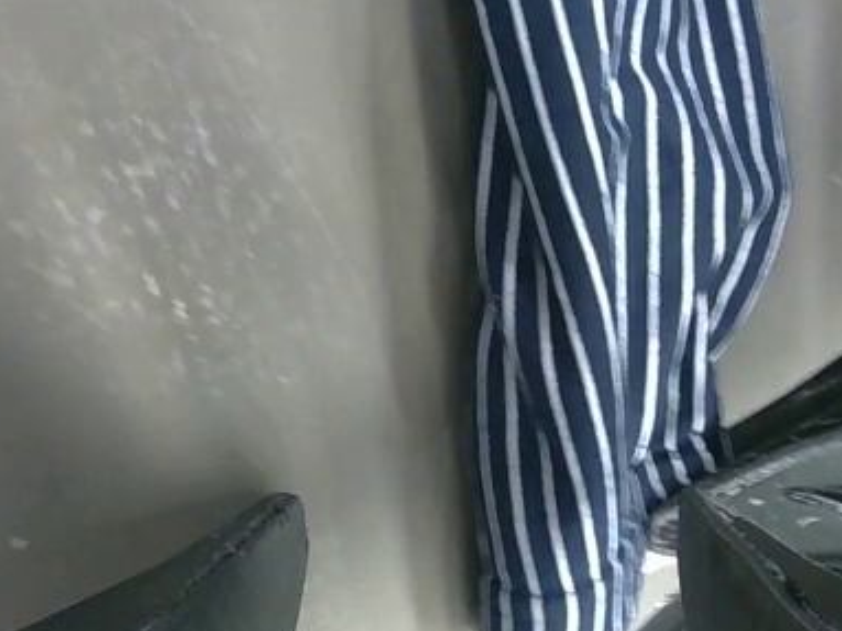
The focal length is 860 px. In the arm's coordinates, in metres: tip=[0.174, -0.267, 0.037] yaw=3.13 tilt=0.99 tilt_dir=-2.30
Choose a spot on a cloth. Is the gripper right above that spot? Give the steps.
Cloth: pixel (634, 168)
Spot straight below the gripper: (392, 481)
Offset right in the picture ~ 0.042 m
Offset up in the picture ~ 0.059 m
Picture right, in the arm's axes = (cos(yaw), sin(yaw)) = (cos(3.13), sin(3.13)) = (-1.000, 0.012)
Picture up, in the arm's axes = (-sin(yaw), cos(yaw)) = (-0.012, -1.000)
Move = offset right * picture right + offset up * picture up = 0.042 * (-1.000, 0.012) + 0.059 * (-0.012, -1.000) = (-0.043, -0.058) m
Goal = tip + move = (0.174, -0.267) + (-0.043, -0.058) = (0.131, -0.325) m
Distance to move = sqrt((-0.043)**2 + (-0.058)**2) = 0.072 m
Lined up (within 0.02 m)? 0.072 >= 0.02, so no
